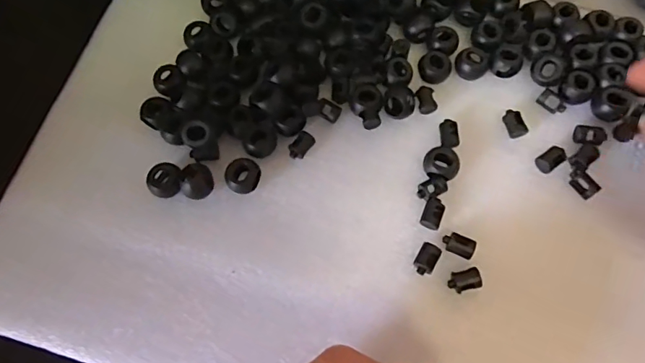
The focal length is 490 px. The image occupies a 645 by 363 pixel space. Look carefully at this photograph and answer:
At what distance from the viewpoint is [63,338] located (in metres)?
0.23

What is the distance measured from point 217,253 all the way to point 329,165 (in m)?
0.07

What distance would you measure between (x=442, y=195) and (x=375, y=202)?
33 millimetres

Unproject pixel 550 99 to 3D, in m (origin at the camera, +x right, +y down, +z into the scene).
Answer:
(0.122, -0.044, 0.262)

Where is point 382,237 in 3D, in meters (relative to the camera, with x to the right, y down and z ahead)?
(0.029, 0.027, 0.243)

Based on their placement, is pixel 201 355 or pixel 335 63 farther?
pixel 335 63

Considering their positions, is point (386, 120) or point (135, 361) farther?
point (386, 120)

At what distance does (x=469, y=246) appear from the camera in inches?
9.21

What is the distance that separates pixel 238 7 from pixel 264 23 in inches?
0.78

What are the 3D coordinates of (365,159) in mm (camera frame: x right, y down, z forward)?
(23, -12, 256)

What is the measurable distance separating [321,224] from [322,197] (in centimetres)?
1.4

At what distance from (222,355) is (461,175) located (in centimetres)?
14.4

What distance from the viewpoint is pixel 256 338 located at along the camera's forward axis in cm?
23.3

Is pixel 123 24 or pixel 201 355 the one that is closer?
pixel 201 355

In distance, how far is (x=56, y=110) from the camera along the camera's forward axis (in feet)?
0.88

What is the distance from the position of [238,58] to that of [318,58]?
4.4 centimetres

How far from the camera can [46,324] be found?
23.3cm

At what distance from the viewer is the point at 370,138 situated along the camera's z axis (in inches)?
10.17

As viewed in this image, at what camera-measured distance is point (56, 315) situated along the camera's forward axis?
236mm

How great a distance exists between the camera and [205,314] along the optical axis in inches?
9.41

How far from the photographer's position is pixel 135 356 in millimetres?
231
